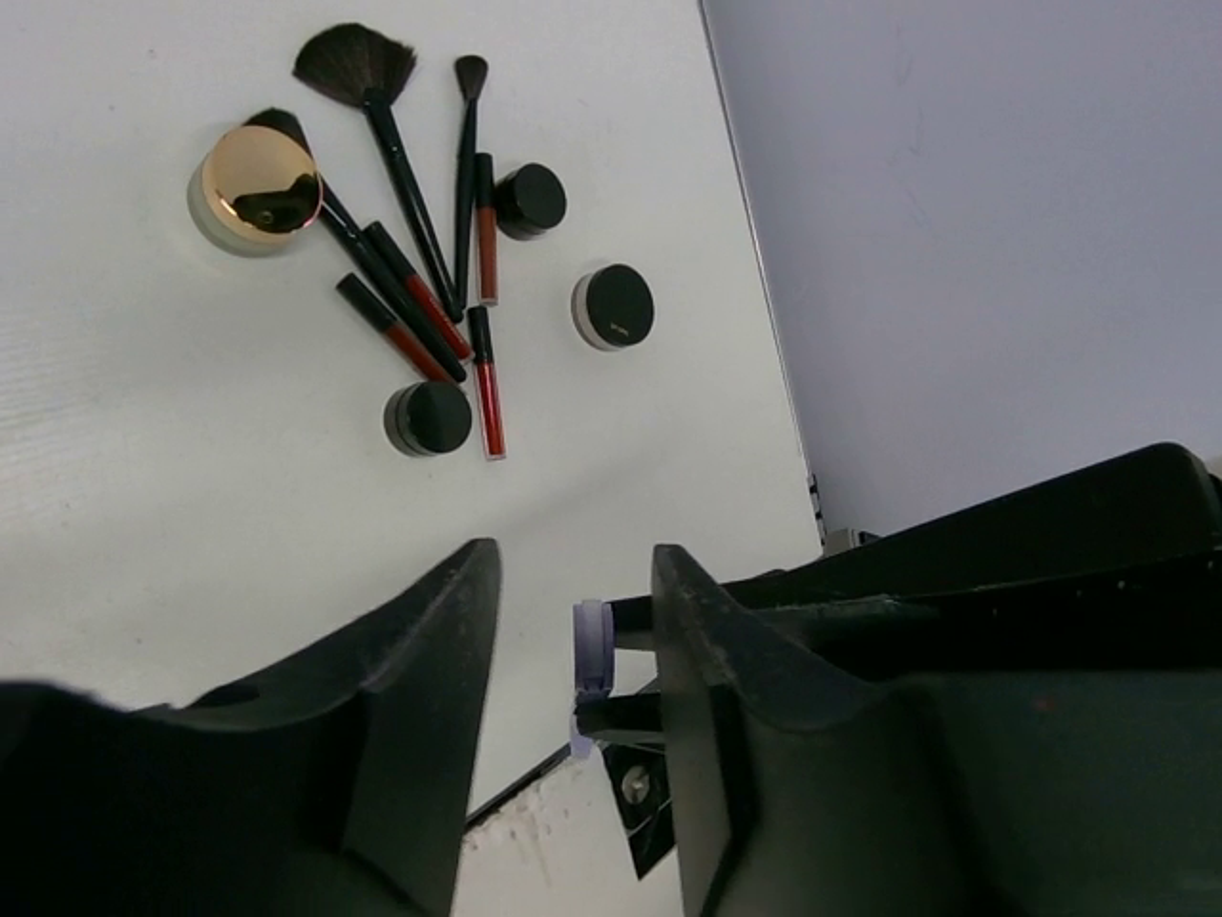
Does dragging the fan brush at [361, 79] rightward take it away from the middle of the image?
A: yes
B: no
B: no
Which way does the thinner brush at [466, 155] slide in the picture if it's pulled toward the gold-lidded jar, left or right?
A: left
B: right
A: left
Ignoring the half of the frame that the gold-lidded jar is in, which half remains to look at, left or right?
A: right
B: left
A: right
Would the fan brush at [361, 79] be in the half of this photo touching the neighbouring image if the neighbour went on the right?
A: no
B: yes
A: no
